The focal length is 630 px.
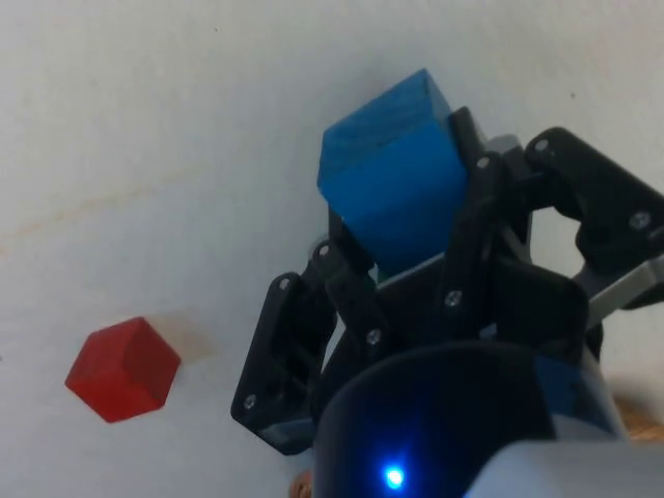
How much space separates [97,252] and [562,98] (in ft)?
0.994

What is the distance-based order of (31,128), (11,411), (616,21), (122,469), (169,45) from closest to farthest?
(616,21) → (169,45) → (31,128) → (11,411) → (122,469)

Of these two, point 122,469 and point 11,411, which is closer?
point 11,411

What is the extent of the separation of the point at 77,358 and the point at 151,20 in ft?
0.819

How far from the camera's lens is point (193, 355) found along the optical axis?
48.1 centimetres

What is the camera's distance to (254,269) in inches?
16.66

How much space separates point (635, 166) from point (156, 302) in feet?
1.050

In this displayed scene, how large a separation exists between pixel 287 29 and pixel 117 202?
0.515 ft

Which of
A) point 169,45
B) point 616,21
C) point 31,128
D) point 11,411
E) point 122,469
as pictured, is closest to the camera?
point 616,21

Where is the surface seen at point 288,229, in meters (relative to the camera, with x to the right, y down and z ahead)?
(-0.029, -0.019, 0.401)

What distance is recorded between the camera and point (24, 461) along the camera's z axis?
0.588 m

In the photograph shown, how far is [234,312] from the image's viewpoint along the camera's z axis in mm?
450

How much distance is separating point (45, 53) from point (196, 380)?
26.5 cm

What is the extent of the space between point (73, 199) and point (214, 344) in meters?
0.146

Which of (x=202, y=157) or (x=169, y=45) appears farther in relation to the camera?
(x=202, y=157)

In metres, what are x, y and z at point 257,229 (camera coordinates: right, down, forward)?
(-0.049, -0.019, 0.402)

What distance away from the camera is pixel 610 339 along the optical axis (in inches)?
17.52

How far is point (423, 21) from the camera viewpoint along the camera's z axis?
315 millimetres

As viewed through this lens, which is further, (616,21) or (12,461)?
(12,461)

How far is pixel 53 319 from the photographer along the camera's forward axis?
0.466 meters

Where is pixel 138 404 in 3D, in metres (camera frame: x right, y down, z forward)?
(-0.137, 0.101, 0.445)

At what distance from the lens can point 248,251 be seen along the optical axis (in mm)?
414

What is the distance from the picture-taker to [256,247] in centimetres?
41.2
